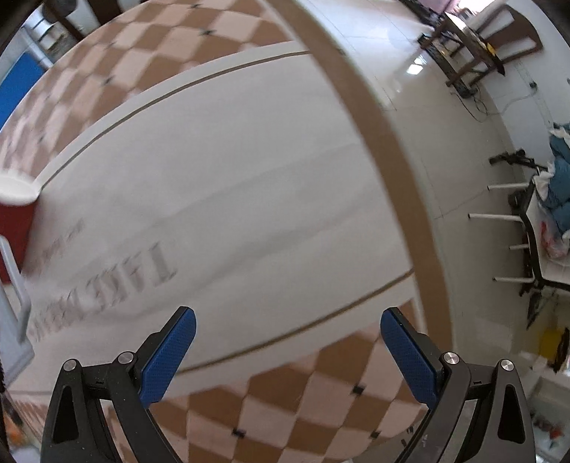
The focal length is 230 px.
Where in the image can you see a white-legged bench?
(553, 269)

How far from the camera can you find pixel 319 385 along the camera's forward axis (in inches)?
6.22

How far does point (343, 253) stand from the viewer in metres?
0.164

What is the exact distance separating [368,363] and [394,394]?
2.35 inches

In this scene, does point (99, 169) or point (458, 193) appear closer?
point (99, 169)

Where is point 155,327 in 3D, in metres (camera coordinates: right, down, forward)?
(-0.102, 0.073, 0.148)

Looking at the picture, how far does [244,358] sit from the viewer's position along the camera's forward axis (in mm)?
154

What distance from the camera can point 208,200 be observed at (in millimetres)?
157

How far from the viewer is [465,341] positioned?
3.214 feet

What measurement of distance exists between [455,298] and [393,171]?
4.094ft

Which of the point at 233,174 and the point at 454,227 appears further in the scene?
the point at 454,227

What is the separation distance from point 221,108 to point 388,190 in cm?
14.9

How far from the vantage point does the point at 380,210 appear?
16.9 cm

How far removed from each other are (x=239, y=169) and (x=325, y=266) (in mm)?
94

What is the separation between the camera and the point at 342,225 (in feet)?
0.542

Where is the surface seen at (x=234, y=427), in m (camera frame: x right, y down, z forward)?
(-0.047, 0.177, 0.148)

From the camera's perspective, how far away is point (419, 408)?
0.545ft
